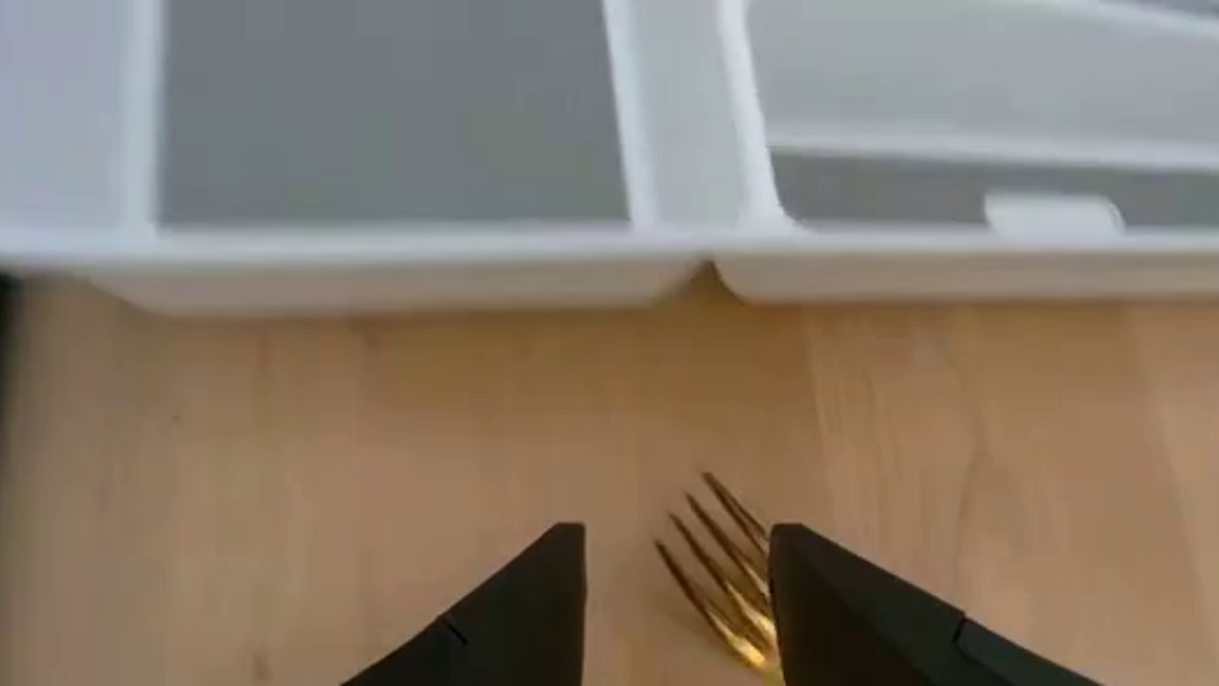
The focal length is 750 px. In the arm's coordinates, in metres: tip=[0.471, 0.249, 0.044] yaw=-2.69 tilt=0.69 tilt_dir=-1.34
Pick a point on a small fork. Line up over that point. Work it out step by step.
Small fork: pixel (726, 599)
Spot straight below the gripper: (639, 584)
Gap right in the picture ~ 0.018 m
Gap up in the picture ~ -0.002 m
Picture right, in the arm's axes = (cos(yaw), sin(yaw)) = (cos(-2.69), sin(-2.69)) = (-0.900, -0.436)
Picture up, in the arm's axes = (-sin(yaw), cos(yaw)) = (0.436, -0.900)
Move = gap right * picture right + gap up * picture up = 0.018 * (-0.900, -0.436) + (-0.002) * (0.436, -0.900) = (-0.017, -0.006) m
Goal = tip + move = (0.471, 0.249) + (-0.017, -0.006) = (0.454, 0.243) m
Distance to move = sqrt((-0.017)**2 + (-0.006)**2) = 0.018 m
Lined up before moving (within 0.02 m)? 0.018 < 0.02, so yes
